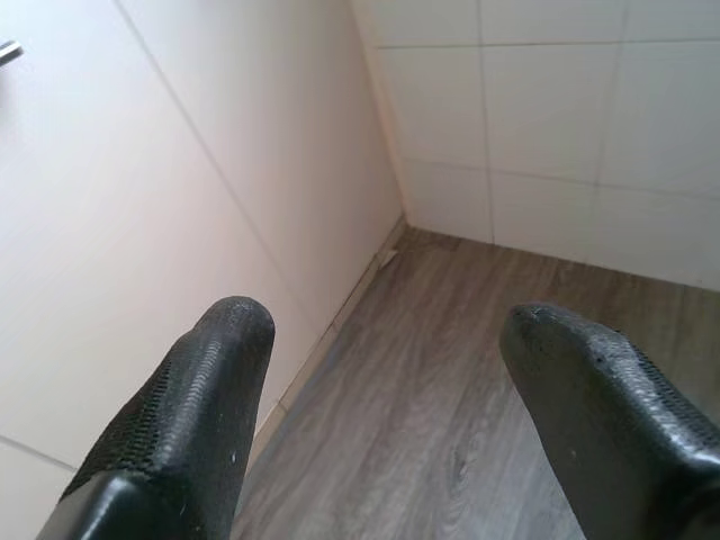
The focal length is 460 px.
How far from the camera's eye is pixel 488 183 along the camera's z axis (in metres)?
0.92

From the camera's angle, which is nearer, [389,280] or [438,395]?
[438,395]

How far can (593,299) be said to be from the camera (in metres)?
0.90

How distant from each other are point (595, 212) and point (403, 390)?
493 mm

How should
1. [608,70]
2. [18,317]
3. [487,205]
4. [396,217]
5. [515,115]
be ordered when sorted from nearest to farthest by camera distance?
[18,317] → [608,70] → [515,115] → [487,205] → [396,217]

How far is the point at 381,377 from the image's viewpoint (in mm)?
898

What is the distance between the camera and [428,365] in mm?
891

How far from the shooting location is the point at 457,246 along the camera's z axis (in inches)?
42.16

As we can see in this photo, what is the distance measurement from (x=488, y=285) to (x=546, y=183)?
0.24 meters

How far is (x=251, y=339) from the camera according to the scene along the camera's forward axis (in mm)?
89

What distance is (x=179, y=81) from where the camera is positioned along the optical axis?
565 millimetres

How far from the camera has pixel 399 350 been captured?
927 mm

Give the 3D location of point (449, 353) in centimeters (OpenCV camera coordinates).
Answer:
(16.9, 16.3, 89.2)

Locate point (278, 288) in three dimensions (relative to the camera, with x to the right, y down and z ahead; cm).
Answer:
(-15.6, 3.4, 84.6)

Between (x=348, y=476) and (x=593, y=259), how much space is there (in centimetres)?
64.0

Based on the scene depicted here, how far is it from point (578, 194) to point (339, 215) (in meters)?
0.46

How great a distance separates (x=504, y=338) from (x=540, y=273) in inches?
36.38

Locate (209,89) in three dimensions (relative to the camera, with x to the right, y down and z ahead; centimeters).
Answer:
(-20.3, -23.9, 60.4)

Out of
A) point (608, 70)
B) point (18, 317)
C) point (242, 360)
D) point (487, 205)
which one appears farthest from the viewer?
point (487, 205)

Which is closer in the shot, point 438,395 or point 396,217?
point 438,395

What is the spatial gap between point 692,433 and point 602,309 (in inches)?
36.35

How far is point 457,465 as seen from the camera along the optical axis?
0.75m

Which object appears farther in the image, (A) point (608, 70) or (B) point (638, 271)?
(B) point (638, 271)
